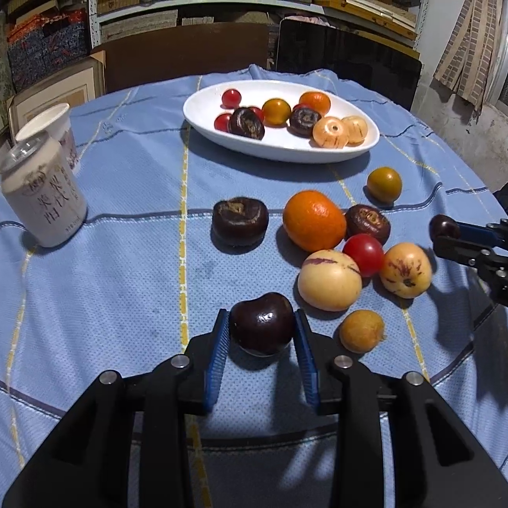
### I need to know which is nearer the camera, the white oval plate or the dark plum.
The dark plum is closest.

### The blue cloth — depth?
Approximately 161mm.

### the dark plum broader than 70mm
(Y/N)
N.

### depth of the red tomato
The red tomato sits about 151mm away.

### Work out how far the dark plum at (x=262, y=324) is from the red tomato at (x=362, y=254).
Roughly 86mm.

